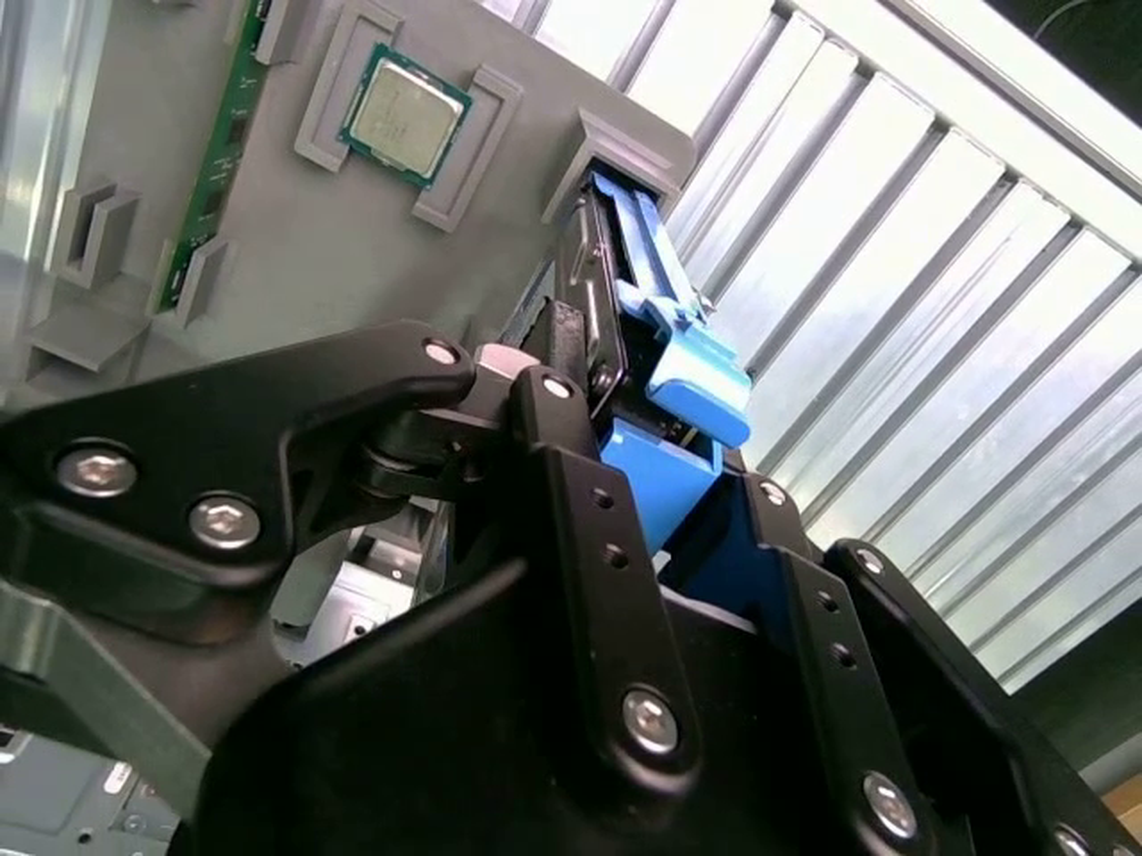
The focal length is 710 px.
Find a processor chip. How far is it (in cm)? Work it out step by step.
Position in the image: (405, 115)
Endpoints: (357, 93), (453, 141)
Apparent span = √((453 - 357)² + (141 - 93)²) = 107 px
Actual span ≈ 3.6 cm
Distance = focal length × actual span / apparent span = 710 × 3.6 / 107 = 23.9 cm
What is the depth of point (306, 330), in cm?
30.7
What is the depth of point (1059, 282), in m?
0.313
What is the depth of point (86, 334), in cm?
27.9
